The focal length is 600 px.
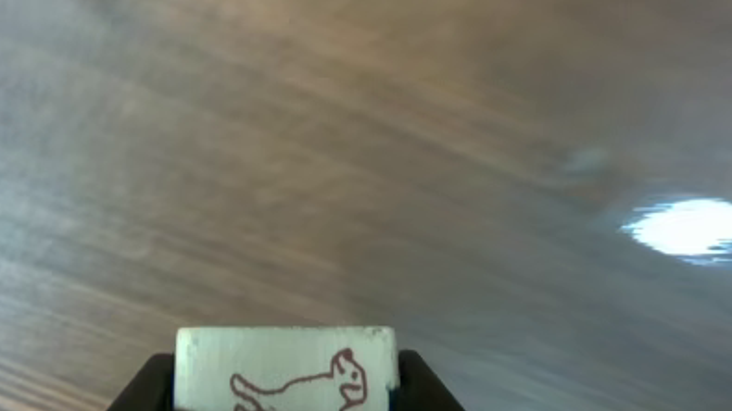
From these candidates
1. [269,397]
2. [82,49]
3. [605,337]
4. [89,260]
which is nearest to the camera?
[269,397]

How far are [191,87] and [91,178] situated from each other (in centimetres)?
4.0

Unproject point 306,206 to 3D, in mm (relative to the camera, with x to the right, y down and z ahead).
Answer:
(-17, 0, 172)

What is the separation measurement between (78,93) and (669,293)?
181 mm

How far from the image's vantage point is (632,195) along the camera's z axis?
7.06 inches

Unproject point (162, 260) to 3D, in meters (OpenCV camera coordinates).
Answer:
(-0.061, 0.016, 0.174)

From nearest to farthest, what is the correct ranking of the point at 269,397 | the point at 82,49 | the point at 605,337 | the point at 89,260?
the point at 269,397, the point at 82,49, the point at 89,260, the point at 605,337

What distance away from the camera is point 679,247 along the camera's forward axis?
18.7cm

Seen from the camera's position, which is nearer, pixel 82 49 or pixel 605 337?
pixel 82 49

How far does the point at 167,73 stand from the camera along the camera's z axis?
15.3cm

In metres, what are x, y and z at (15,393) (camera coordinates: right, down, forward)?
(-0.116, 0.062, 0.188)

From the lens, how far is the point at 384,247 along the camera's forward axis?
7.03 inches

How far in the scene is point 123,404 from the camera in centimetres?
7.3

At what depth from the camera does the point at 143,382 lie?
0.080 meters

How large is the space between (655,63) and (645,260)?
58mm

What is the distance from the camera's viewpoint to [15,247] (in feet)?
0.551

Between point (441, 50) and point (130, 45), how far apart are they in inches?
3.21

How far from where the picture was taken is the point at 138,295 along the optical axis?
0.177 meters

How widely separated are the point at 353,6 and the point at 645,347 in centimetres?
13.8

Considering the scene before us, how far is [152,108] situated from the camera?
15.6cm

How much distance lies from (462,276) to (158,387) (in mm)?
120

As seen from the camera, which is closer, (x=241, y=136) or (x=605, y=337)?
(x=241, y=136)

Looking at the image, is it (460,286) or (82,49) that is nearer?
(82,49)
